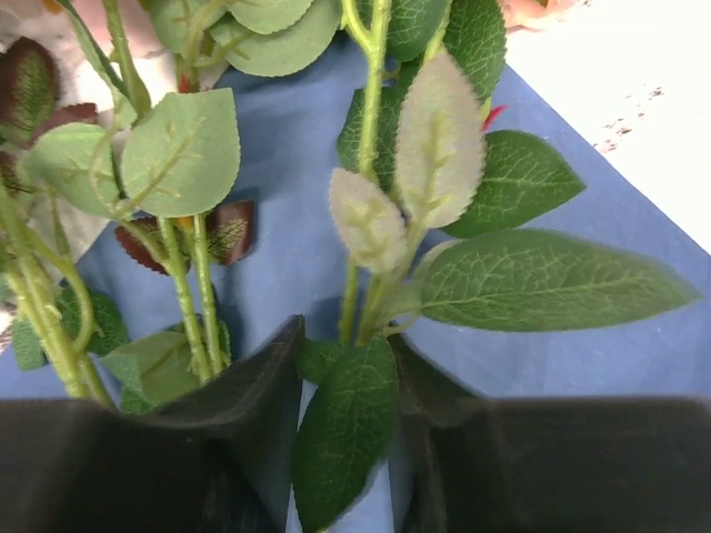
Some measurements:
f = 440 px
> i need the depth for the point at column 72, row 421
Its depth is about 0.033 m.
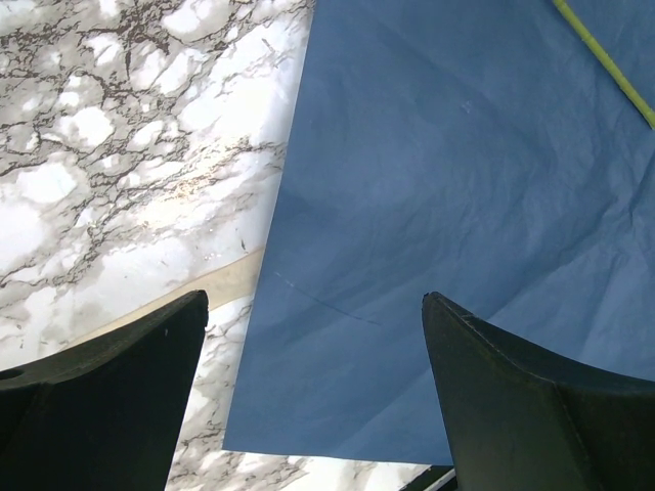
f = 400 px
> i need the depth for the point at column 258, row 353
Its depth is about 0.266 m.
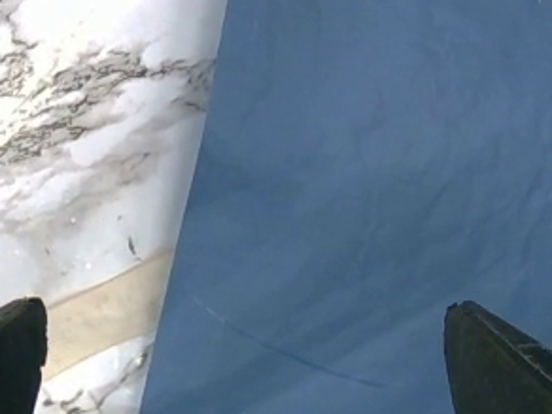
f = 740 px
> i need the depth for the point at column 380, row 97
Its depth is about 0.257 m.
